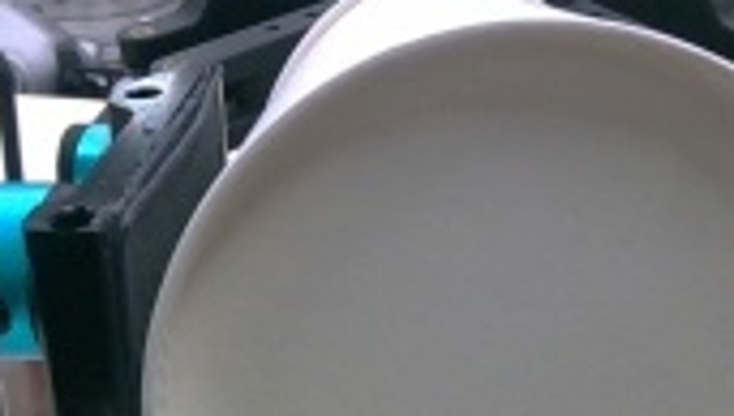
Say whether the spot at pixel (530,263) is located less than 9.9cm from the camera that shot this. Yes
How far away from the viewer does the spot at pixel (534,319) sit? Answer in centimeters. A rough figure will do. I'd say 7cm.
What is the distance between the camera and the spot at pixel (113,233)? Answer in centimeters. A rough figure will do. 8cm, roughly.
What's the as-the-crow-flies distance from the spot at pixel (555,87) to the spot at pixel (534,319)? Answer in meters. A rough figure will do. Looks like 0.02m.
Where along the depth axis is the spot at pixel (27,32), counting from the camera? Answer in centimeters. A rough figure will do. Looks like 197cm.
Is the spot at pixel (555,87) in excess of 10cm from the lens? No
